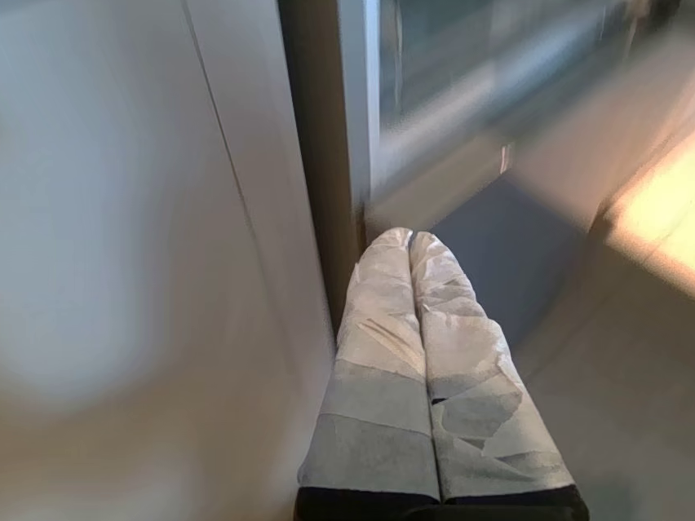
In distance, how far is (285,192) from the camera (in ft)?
1.52

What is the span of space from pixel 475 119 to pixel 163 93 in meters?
0.39

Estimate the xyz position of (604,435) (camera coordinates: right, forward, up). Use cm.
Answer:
(58.2, 117.2, -39.8)

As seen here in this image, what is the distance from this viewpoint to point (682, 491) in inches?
43.06

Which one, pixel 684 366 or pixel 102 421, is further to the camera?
pixel 684 366

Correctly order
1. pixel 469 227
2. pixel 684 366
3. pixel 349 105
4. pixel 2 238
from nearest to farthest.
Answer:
pixel 2 238
pixel 349 105
pixel 469 227
pixel 684 366

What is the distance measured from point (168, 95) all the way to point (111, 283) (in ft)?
0.47

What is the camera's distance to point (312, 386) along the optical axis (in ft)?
2.46

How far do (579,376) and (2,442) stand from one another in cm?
119.8

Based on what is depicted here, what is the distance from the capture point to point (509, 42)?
0.61m

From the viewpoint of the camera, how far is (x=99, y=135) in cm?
31.5

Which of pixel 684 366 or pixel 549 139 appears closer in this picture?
pixel 549 139

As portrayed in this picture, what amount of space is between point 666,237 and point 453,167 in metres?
1.21

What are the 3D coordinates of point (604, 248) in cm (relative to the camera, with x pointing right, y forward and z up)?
(72.9, 148.3, 3.5)

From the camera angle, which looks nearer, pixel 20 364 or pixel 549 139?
pixel 20 364

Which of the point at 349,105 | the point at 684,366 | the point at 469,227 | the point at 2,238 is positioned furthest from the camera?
the point at 684,366

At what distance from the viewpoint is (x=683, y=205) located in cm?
155.8

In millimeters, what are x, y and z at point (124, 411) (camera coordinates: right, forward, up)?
(-203, 483, -137)

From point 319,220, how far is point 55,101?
0.979 feet

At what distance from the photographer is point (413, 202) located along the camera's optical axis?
547 millimetres

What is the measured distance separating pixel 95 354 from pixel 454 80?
43.4cm

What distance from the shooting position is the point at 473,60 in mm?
575

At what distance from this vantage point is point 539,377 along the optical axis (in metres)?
1.26
